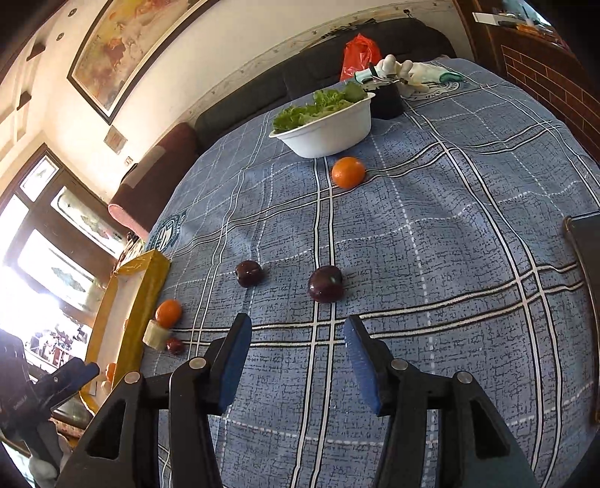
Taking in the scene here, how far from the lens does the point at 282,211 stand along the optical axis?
10.57 inches

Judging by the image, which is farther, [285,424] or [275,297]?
[275,297]

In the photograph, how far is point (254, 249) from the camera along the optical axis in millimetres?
253

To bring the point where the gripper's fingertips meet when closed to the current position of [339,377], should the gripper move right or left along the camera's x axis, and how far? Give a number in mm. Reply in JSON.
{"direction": "right", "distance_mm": 28}

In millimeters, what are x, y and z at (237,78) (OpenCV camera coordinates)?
(-429, -1310, 1256)

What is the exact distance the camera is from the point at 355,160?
21.6 centimetres

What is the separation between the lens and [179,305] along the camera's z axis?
0.26m

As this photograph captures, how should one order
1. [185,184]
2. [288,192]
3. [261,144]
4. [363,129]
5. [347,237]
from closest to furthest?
1. [347,237]
2. [363,129]
3. [288,192]
4. [261,144]
5. [185,184]

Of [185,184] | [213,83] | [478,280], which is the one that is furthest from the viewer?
[213,83]

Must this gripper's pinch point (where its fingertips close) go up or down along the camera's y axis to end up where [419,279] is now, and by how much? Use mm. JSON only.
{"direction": "up", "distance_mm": 23}

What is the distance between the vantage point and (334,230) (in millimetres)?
208

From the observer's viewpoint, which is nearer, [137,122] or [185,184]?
[185,184]

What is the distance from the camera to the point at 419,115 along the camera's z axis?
235 millimetres

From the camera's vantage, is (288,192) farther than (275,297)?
Yes

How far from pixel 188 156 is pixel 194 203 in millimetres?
1406

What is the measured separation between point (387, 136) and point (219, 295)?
274 mm

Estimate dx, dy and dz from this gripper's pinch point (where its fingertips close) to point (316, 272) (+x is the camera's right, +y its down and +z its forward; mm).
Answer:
(14, -26, 43)

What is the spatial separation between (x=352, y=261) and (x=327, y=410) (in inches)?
4.47

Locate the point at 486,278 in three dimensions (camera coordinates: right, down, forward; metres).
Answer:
(0.126, 0.013, 0.114)

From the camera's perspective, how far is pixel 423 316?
130mm

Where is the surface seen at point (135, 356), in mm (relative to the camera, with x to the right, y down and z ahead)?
(-238, 144, 258)

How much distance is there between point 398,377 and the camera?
0.07m

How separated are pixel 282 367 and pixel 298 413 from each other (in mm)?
39

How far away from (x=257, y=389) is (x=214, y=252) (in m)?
0.20

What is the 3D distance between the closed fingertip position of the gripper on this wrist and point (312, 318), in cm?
4.8

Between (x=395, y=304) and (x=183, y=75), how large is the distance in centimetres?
203.4

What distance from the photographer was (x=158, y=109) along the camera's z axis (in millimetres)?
1446
